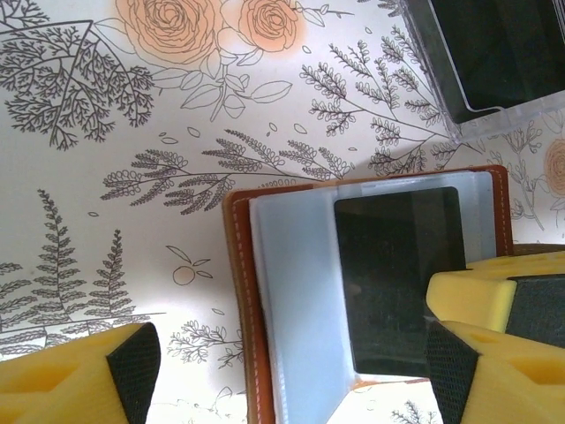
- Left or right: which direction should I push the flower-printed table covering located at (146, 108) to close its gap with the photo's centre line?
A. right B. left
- A
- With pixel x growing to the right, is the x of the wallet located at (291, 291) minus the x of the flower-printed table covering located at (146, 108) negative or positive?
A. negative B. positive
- B
